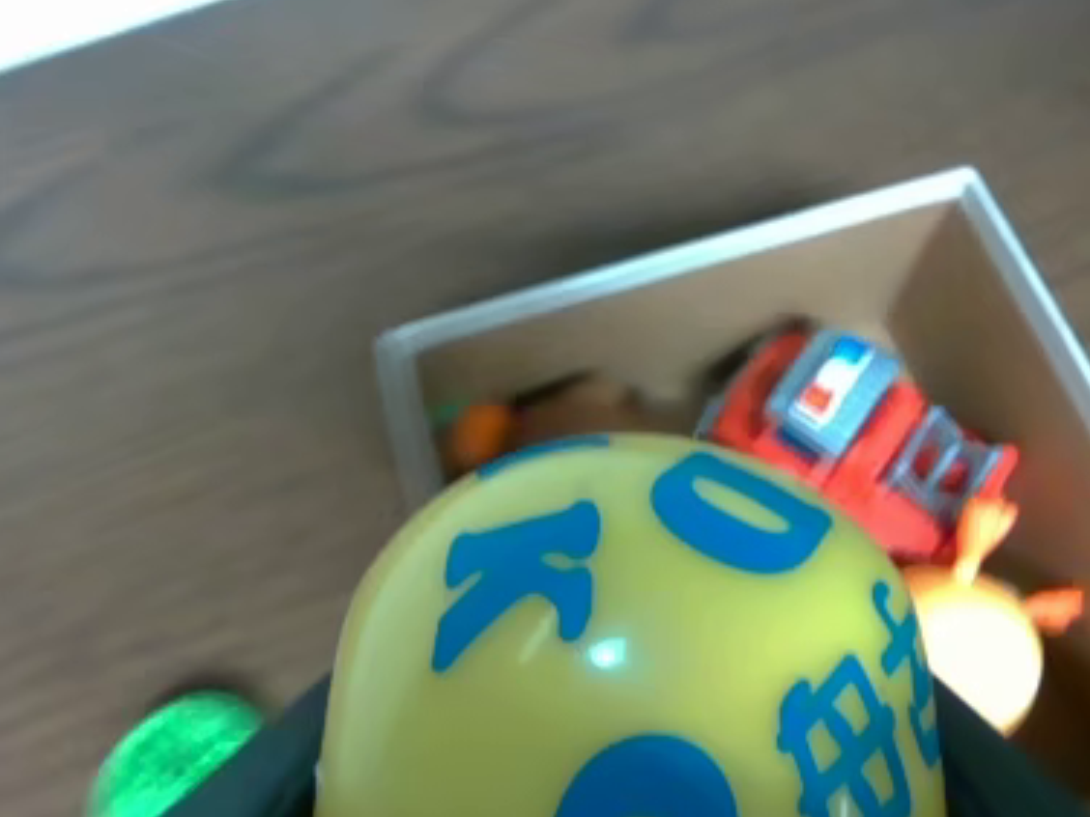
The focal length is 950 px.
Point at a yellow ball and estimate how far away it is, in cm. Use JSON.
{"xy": [630, 717], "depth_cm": 6.3}
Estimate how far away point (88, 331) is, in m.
0.376
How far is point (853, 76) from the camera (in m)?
0.433
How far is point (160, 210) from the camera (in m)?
0.399
